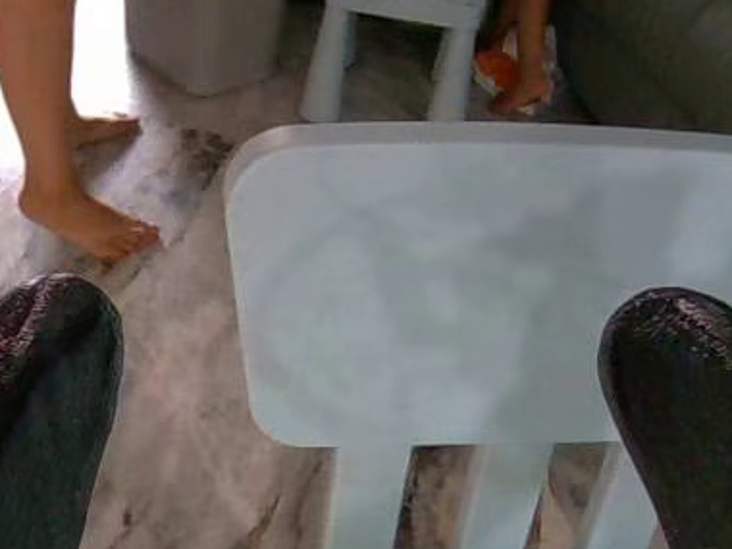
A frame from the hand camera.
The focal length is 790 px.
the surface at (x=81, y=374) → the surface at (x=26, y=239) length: 118.5 cm.
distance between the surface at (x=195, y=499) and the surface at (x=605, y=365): 87.0 cm.
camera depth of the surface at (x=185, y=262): 117.6 cm.
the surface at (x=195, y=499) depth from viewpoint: 90.6 cm.
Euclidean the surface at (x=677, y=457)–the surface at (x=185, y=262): 113.1 cm.
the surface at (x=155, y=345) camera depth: 105.6 cm.
